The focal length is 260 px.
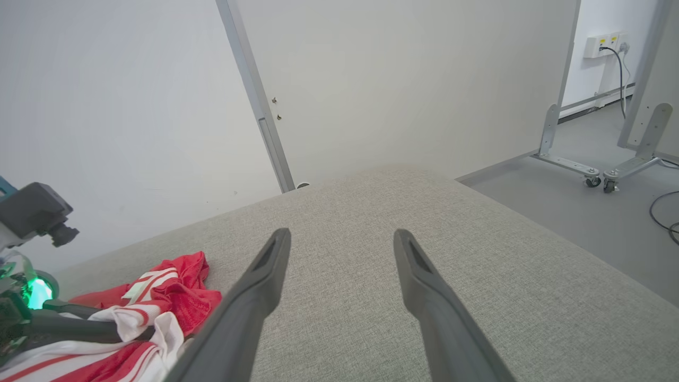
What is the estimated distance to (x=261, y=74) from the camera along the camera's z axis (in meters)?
0.537

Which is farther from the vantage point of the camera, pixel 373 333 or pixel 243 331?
pixel 373 333

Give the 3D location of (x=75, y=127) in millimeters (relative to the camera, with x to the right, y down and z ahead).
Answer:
(-461, -111, 437)

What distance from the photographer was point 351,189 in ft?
1.321

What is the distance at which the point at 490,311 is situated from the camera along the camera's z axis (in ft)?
0.668

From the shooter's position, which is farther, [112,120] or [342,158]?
[342,158]

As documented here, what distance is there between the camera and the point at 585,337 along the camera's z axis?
17.4 centimetres

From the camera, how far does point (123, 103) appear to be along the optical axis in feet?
1.483

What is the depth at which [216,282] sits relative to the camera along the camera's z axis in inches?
10.59

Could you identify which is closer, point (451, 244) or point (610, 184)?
point (451, 244)

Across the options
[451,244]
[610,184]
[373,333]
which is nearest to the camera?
[373,333]

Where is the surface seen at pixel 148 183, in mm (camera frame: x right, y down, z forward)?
(-382, -14, 517)

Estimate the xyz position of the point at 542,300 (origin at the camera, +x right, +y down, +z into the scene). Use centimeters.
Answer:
(16.2, 8.7, 20.4)

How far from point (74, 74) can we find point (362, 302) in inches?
22.57

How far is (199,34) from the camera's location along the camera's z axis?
0.455 meters

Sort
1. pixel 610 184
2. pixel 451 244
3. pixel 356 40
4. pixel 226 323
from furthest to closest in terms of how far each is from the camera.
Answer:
pixel 610 184
pixel 356 40
pixel 451 244
pixel 226 323

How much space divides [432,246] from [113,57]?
57.4cm

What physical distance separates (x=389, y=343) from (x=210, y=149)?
19.58 inches

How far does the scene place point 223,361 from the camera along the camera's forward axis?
5.9 cm

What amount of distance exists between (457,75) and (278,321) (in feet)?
2.460

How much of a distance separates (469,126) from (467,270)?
68.0 cm

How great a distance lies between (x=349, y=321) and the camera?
213mm

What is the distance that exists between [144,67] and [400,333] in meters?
0.562
